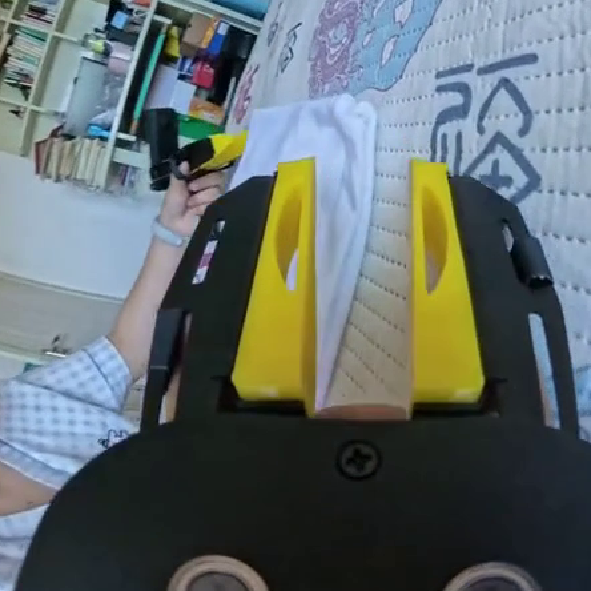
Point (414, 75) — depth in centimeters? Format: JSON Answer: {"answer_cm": 15.0}
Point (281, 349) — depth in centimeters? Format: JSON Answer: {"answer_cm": 7.4}
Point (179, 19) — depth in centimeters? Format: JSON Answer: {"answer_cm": 169.1}
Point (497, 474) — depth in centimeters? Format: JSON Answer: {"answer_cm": 4.9}
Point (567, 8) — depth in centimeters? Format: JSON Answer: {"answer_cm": 7.2}
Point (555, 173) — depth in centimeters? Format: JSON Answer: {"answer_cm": 8.7}
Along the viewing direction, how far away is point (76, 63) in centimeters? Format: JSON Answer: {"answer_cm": 189.7}
